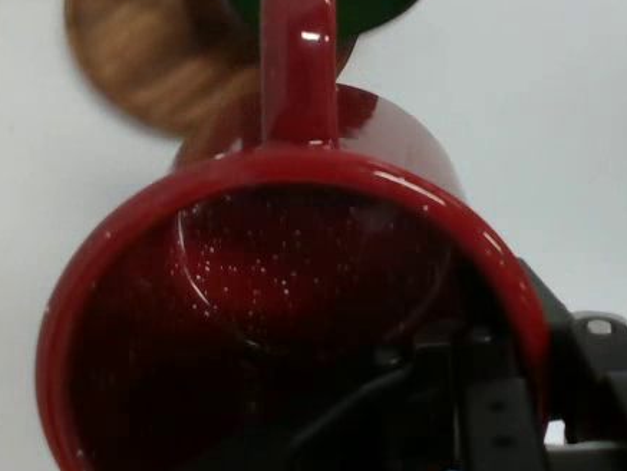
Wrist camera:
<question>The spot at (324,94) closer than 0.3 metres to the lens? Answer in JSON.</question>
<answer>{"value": true}</answer>
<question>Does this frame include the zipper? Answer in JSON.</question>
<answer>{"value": false}</answer>
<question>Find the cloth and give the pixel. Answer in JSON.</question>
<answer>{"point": null}</answer>
